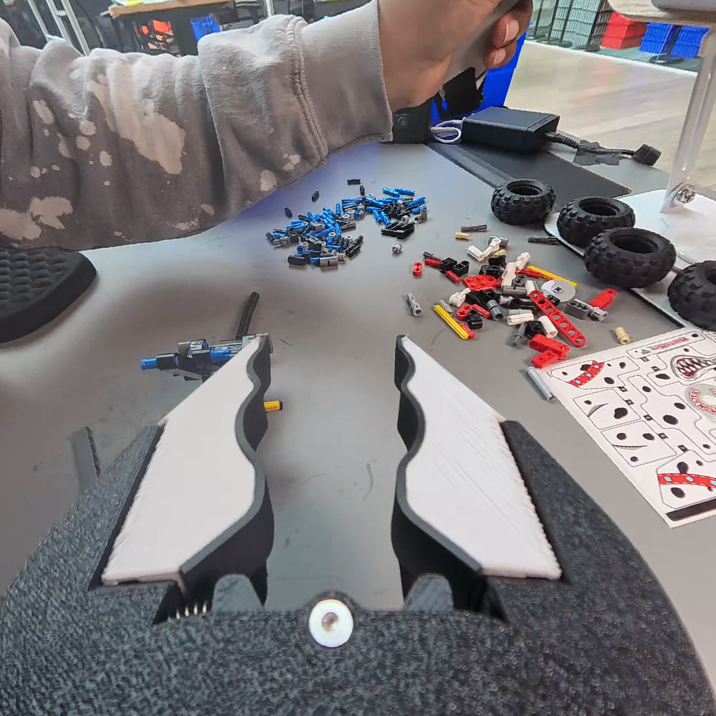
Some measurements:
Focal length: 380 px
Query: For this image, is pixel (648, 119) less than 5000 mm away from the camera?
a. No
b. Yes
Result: b.
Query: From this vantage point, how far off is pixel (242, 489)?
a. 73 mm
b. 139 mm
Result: a.
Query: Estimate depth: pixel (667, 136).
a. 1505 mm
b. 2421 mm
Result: b.
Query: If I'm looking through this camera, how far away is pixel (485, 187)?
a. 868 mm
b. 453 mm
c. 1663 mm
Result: b.
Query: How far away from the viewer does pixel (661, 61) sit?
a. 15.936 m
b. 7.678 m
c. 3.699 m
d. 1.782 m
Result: c.
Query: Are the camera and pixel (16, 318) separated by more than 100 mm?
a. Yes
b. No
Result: a.
